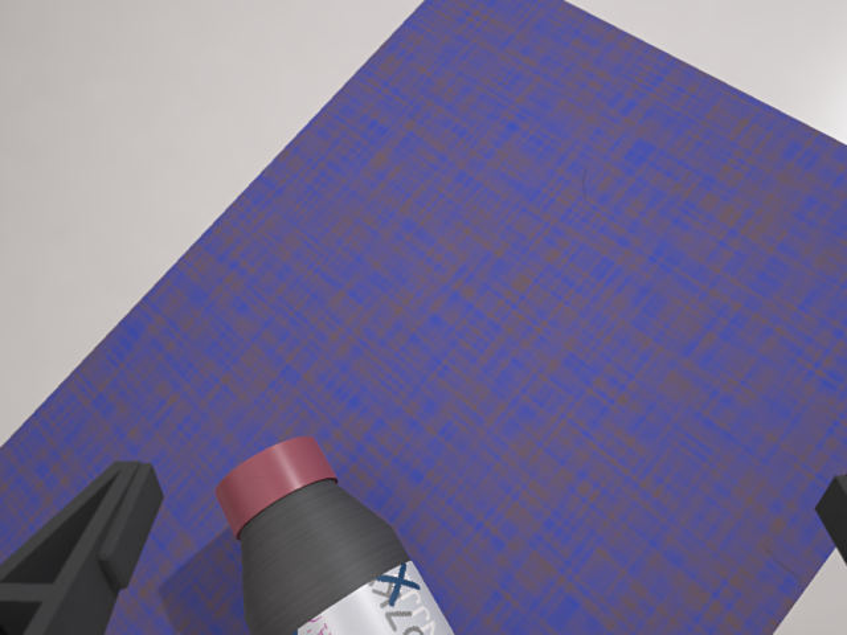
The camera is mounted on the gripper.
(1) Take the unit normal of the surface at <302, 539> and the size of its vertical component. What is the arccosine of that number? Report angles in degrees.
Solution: Around 27°.
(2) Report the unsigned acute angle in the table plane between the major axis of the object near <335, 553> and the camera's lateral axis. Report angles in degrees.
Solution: Around 57°.
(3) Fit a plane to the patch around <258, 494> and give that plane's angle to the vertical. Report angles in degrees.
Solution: Around 90°.
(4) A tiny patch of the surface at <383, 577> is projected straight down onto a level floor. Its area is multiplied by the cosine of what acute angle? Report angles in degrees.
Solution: Around 52°.
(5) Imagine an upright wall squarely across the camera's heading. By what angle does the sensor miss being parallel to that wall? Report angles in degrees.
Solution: Around 69°.
